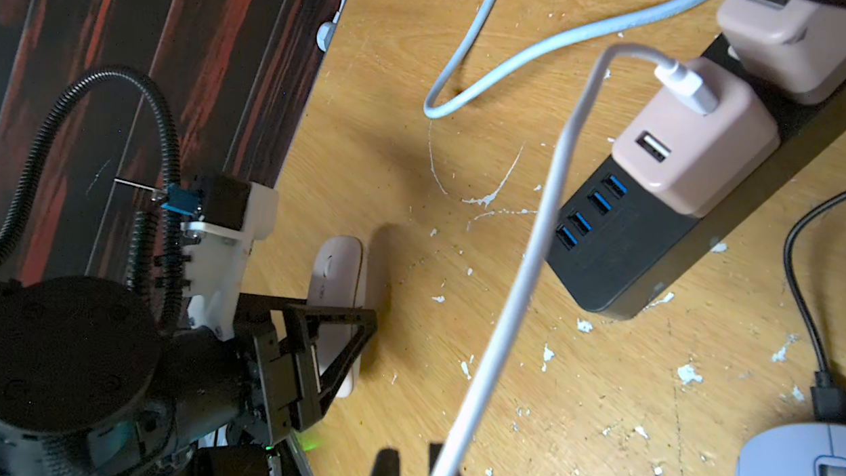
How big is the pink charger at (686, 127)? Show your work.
Real size ≈ 4.5 cm
Opposite edges: (654, 97), (742, 179)
Size in pixels = √((742 − 654)² + (179 − 97)²) = 120 px
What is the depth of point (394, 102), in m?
0.41
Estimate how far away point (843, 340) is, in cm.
16.4
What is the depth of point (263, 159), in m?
0.63
